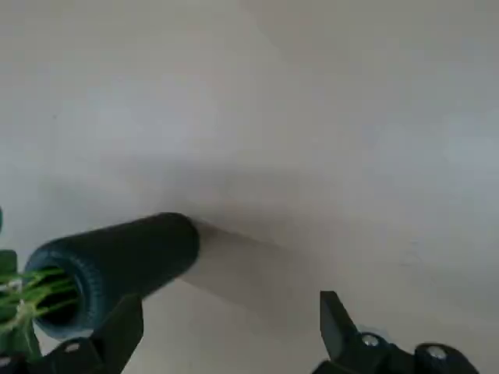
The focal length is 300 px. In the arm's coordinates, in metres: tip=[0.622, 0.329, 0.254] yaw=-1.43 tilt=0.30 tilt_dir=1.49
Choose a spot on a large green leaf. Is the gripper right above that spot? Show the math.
Large green leaf: at (18, 339)
Going straight down, the gripper lands at: (299, 221)
Offset right in the image ≈ -0.204 m
Offset up in the image ≈ -0.075 m
Image right, in the arm's axes = (cos(yaw), sin(yaw)) = (cos(-1.43), sin(-1.43)) = (0.140, -0.990)
Image up, in the arm's axes = (-sin(yaw), cos(yaw)) = (0.990, 0.140)
Move = offset right × image right + offset up × image up = -0.204 × (0.140, -0.990) + (-0.075) × (0.990, 0.140) = (-0.103, 0.191) m
Target = tip + move = (0.622, 0.329) + (-0.103, 0.191) = (0.519, 0.520) m
Distance to move = √((-0.103)² + 0.191²) = 0.217 m
Lined up (within 0.02 m)? 0.217 ≥ 0.02, so no
